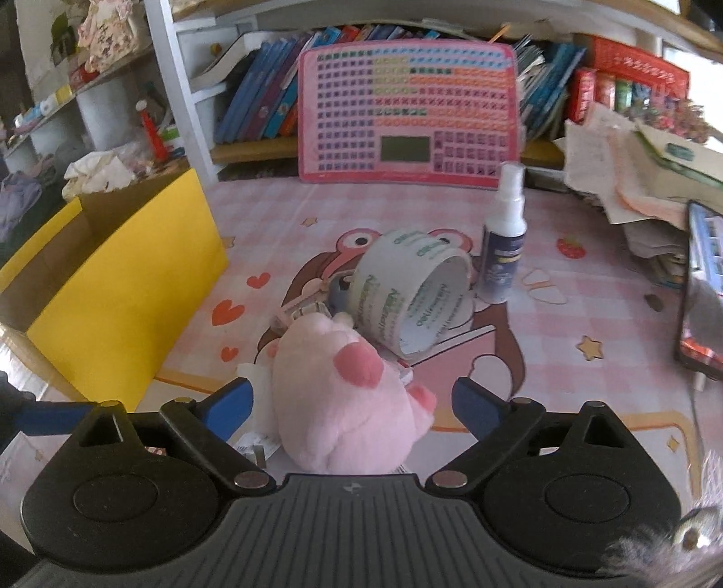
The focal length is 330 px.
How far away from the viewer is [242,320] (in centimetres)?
29.2

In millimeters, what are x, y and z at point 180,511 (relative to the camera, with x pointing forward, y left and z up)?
(44, 28, -35)

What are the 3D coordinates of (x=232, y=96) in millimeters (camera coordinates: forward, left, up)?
(556, 228, 405)

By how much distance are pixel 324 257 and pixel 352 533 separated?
310mm

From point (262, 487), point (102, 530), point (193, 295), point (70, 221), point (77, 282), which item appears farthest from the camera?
point (70, 221)

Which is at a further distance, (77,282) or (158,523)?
(77,282)

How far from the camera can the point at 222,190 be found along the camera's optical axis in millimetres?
517

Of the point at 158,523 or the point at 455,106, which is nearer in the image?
the point at 158,523

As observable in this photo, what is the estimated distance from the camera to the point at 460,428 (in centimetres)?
19.7

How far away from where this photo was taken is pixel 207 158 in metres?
0.53

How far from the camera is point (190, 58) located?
46.1cm

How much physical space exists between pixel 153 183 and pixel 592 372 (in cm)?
43.4

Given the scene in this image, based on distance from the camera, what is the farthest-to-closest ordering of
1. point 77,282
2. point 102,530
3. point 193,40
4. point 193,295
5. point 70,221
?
point 193,40, point 70,221, point 193,295, point 77,282, point 102,530

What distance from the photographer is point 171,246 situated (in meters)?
0.27

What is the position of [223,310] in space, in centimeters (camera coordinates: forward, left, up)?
(30.4, 11.7, -0.9)

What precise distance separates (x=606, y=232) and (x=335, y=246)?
1.089 ft

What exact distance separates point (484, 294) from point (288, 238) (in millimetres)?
222

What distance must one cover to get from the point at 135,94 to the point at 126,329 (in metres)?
0.90

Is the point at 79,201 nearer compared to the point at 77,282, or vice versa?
the point at 77,282

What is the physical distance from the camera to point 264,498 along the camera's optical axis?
5.1 centimetres

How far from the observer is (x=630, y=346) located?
211mm

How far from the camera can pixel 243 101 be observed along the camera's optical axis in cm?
51.9

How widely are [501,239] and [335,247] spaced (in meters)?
0.18
